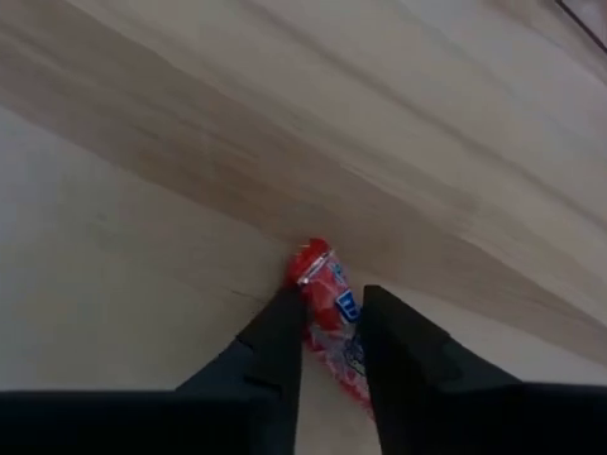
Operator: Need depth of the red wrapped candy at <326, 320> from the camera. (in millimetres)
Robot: 101
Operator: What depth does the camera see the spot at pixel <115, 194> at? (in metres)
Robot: 0.096
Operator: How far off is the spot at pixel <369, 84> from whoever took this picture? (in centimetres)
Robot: 11.1
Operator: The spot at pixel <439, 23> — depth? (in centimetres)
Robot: 11.4
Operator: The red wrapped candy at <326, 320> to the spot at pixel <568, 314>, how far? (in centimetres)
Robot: 8.6
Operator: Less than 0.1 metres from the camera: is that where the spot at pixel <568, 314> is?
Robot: no
